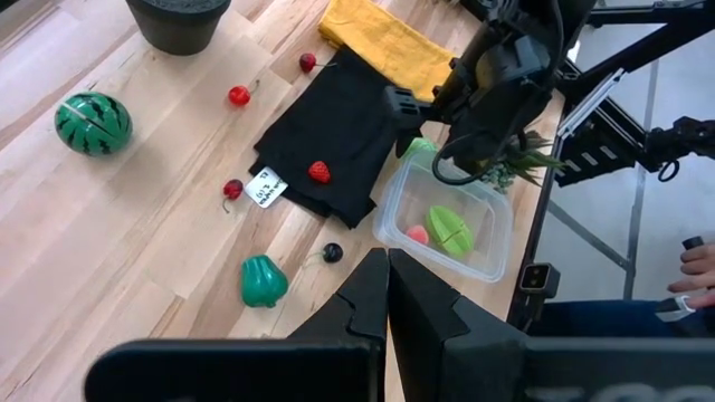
Is less or more of the red berry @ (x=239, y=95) found on the photo's left half than on its right half?
1. more
2. less
1
If I want a cropped picture showing the striped green ball without the red berry, should I cut from the right or left side?
1. left
2. right
2
From the camera's view, would pushing the striped green ball on its right side make it slide toward the white tag @ (x=266, y=185)?
1. no
2. yes
1
